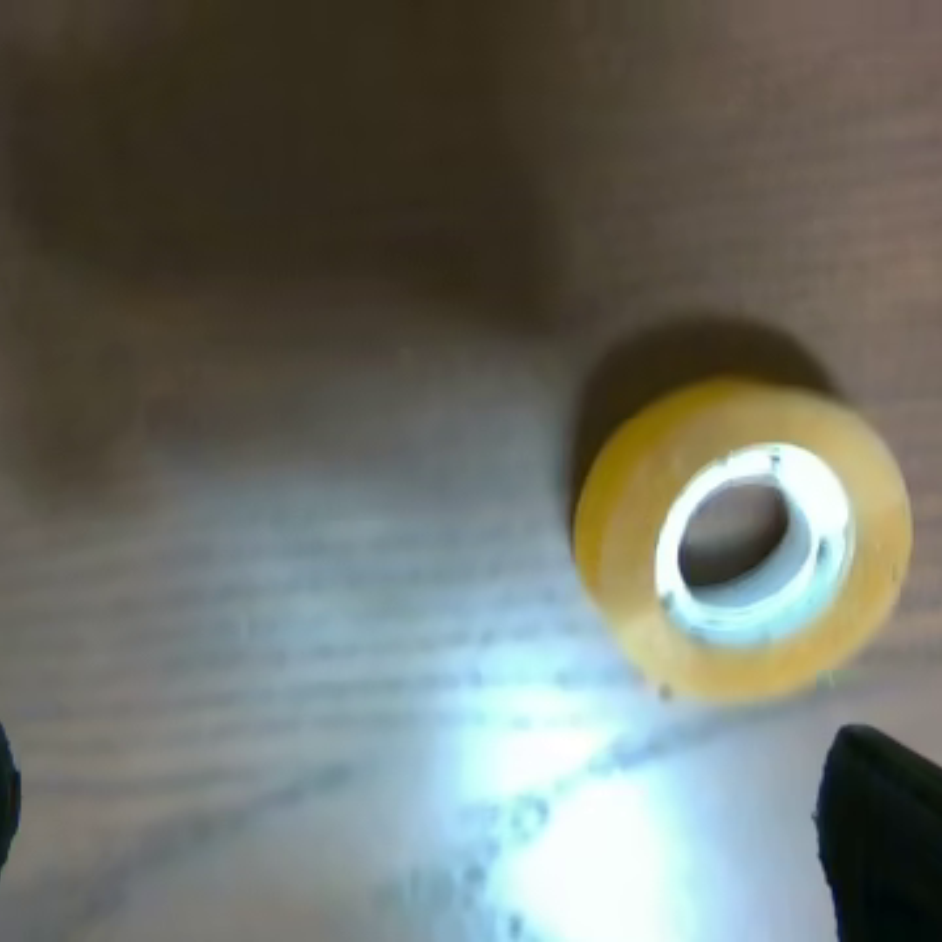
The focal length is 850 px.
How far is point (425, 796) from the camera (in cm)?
17.6
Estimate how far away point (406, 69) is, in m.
0.146
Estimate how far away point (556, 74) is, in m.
0.147
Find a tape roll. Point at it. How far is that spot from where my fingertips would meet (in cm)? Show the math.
Where the fingertips would meet: at (395, 774), depth ≈ 9.5 cm
Tape roll: at (739, 639), depth ≈ 15.4 cm
Forward = object depth - fingertip depth = 15.4 - 9.5 = 5.9 cm
Right of the fingertips ≈ 6.2 cm
Down from the fingertips ≈ -0.3 cm
Straight-line distance = sqrt(forward^2 + right^2 + down^2) = sqrt(5.9^2 + 6.2^2 + (-0.3)^2) = 8.6 cm
